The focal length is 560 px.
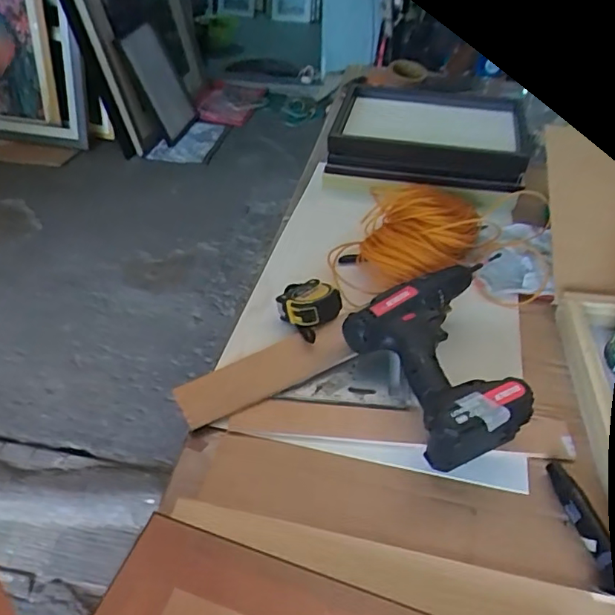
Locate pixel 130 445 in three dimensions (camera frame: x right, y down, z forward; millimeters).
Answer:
(-467, 363, 1466)

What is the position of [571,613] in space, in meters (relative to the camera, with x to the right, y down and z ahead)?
(0.215, 0.249, 0.454)

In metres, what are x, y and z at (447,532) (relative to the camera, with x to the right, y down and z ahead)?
(0.128, 0.206, 0.509)

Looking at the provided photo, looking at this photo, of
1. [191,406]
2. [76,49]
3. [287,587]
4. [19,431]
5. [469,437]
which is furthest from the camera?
[76,49]

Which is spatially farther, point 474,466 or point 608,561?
point 474,466

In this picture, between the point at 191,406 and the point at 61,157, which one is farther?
the point at 61,157

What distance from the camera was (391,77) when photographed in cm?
124.5

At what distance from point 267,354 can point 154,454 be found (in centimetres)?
92.7

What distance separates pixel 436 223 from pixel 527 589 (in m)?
0.472

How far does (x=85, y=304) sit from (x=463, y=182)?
140.4 centimetres

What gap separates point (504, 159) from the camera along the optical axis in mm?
934

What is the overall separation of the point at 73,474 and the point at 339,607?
3.719 feet

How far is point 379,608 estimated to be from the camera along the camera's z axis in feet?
1.429

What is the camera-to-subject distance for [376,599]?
440 millimetres

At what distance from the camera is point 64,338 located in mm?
1758

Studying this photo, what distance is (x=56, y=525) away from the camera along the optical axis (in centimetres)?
129.8

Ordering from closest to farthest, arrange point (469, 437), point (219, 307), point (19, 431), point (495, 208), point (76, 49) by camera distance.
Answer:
1. point (469, 437)
2. point (495, 208)
3. point (19, 431)
4. point (219, 307)
5. point (76, 49)

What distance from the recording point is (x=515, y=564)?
48.8 centimetres

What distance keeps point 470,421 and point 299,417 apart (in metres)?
0.183

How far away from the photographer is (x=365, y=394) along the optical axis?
2.036 ft

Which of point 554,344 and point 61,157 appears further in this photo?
point 61,157

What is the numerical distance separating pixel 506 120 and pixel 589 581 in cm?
75.6

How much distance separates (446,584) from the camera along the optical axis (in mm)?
476
